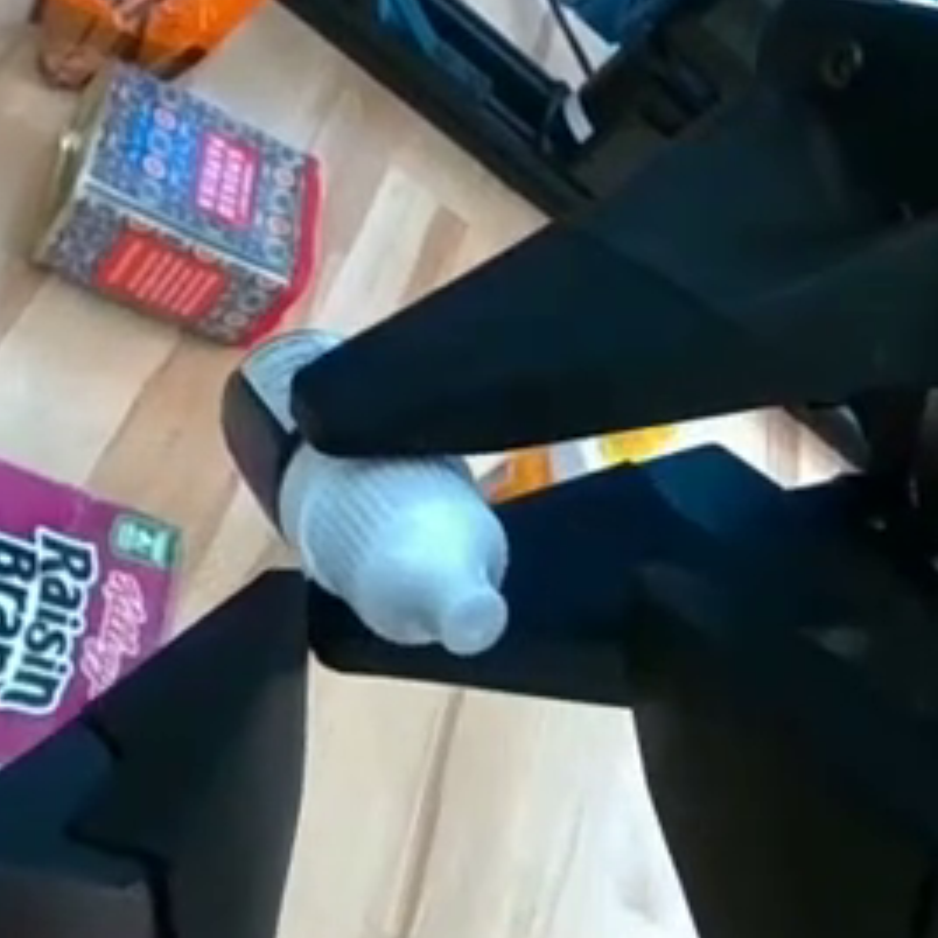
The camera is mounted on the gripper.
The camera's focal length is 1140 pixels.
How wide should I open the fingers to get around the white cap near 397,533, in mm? 19 mm
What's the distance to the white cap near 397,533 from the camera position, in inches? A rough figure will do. 4 in
